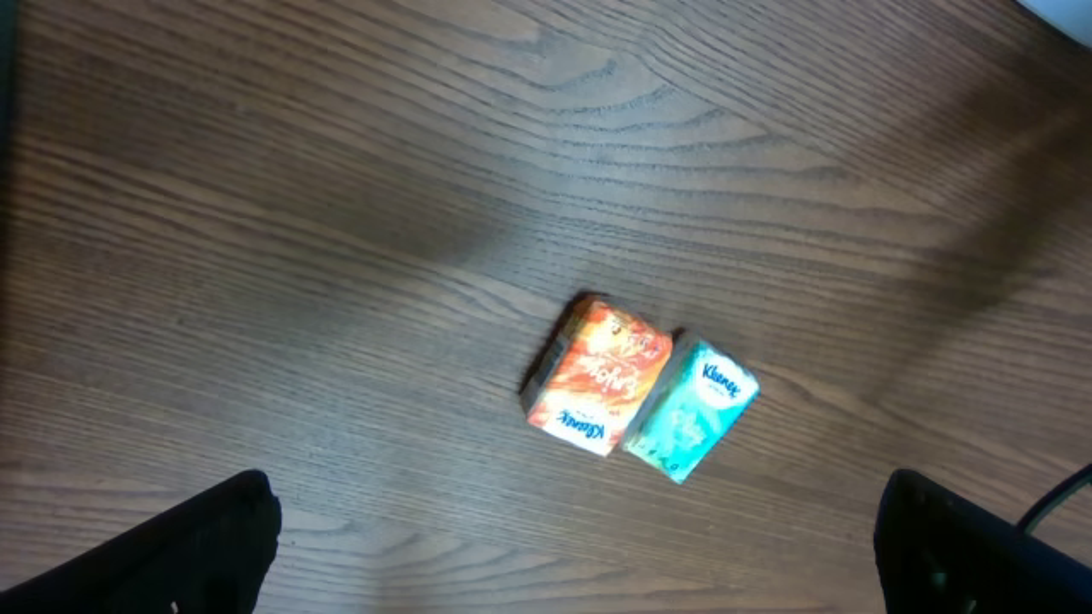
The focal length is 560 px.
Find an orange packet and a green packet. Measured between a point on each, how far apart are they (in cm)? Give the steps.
Orange packet: at (589, 384), depth ≈ 28.7 cm
Green packet: at (703, 394), depth ≈ 29.9 cm
Gap in the image plane ≈ 6.3 cm
Depth gap = 29.9 - 28.7 = 1.2 cm
Distance = √(gap in the image plane² + depth gap²) = √(6.3² + 1.2²) = 6.4 cm
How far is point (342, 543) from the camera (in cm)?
32.3
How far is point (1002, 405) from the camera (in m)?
0.38
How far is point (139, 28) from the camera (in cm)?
22.7
